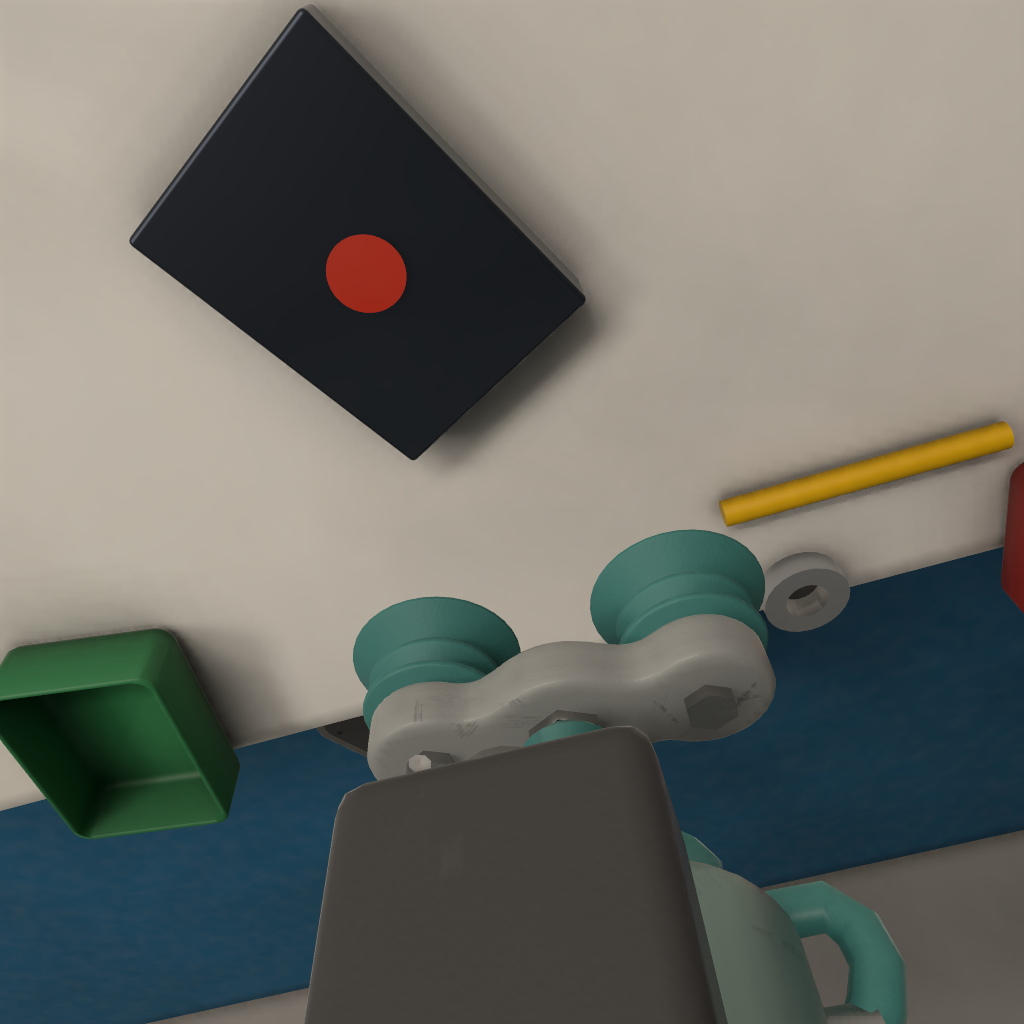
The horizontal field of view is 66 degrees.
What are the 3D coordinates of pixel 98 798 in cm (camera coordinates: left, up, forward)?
(22.0, -15.3, 42.2)

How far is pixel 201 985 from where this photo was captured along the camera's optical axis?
2106mm

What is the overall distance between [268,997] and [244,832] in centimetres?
78.2

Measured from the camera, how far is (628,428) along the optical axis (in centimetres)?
32.4

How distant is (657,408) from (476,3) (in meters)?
0.154

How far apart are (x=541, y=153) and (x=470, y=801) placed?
9.35 inches

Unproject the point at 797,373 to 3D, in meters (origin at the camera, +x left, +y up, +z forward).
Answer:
(-0.113, 0.055, 0.314)

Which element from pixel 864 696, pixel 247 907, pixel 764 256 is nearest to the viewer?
pixel 764 256

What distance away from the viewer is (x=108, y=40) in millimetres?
234

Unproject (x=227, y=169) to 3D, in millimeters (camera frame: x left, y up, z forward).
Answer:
(86, 103, 238)

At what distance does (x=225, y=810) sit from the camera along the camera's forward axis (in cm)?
40.1

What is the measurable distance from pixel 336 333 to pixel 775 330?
16.4 cm

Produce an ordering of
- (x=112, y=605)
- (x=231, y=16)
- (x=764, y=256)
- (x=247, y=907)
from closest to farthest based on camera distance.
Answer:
(x=231, y=16), (x=764, y=256), (x=112, y=605), (x=247, y=907)

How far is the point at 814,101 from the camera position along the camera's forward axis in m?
0.256

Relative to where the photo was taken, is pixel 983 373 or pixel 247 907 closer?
pixel 983 373

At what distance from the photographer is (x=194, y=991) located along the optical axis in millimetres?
2123

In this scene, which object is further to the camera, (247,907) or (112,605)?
(247,907)

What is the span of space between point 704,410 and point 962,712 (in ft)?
5.372

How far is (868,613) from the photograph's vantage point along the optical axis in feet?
4.760

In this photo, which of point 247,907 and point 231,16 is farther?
point 247,907

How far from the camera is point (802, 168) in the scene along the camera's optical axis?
0.268 m

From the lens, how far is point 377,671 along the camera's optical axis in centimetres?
14.6

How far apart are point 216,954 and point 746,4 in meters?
2.339
